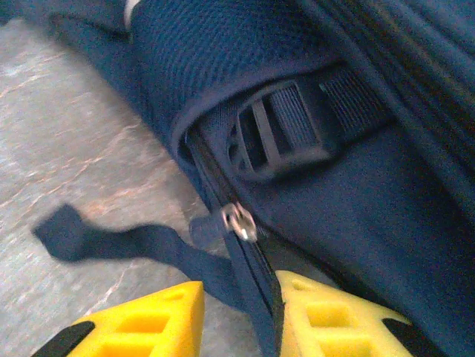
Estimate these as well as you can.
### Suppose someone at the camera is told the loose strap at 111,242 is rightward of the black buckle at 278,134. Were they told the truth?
No

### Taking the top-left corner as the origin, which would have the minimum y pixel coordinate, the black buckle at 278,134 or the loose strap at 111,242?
The black buckle

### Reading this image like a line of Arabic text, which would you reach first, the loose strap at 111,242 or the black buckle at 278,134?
The black buckle

